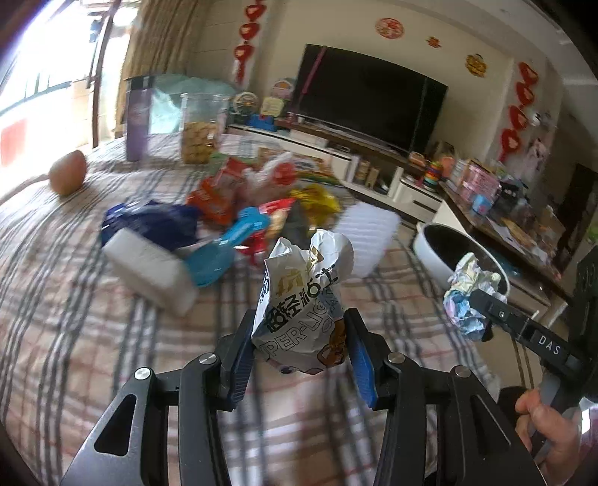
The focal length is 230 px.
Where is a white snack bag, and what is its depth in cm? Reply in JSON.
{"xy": [305, 303], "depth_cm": 9.9}
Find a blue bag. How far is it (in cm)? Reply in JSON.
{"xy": [157, 224], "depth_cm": 16.3}
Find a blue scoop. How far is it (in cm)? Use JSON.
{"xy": [224, 246], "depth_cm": 19.9}
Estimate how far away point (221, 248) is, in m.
0.198
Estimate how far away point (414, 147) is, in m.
1.484
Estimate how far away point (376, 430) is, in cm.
12.0
